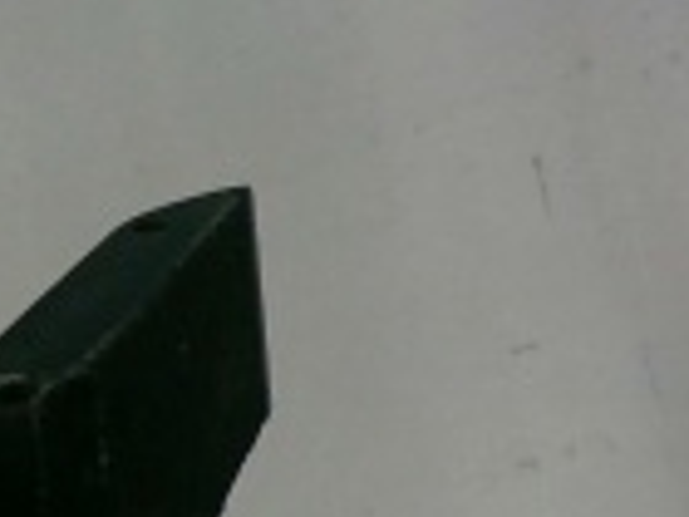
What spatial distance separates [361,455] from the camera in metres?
0.263

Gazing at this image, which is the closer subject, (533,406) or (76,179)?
(533,406)

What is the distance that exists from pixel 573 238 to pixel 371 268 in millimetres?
49

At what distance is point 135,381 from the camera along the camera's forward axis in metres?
0.081

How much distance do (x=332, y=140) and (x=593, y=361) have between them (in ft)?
0.274

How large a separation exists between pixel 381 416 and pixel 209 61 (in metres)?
0.097

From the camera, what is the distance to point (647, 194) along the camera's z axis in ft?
0.823

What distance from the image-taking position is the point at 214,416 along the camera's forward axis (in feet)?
0.311

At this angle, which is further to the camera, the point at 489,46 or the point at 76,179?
the point at 76,179

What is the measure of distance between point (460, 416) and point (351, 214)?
2.18 inches

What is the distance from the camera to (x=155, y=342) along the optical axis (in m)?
0.084

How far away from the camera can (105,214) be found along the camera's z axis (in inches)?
10.96

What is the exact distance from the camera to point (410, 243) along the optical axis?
26.2cm

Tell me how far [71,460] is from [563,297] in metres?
0.193

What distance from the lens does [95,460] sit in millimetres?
76

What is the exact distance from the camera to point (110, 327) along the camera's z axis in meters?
0.079

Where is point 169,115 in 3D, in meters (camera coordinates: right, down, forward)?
(-0.042, -0.036, 0.276)

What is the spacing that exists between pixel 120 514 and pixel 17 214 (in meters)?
0.216

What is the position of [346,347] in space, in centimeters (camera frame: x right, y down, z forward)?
(0.2, 2.1, 26.5)

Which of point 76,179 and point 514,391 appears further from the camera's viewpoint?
point 76,179

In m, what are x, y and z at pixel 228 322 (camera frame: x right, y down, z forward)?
(-0.010, 0.005, 0.098)
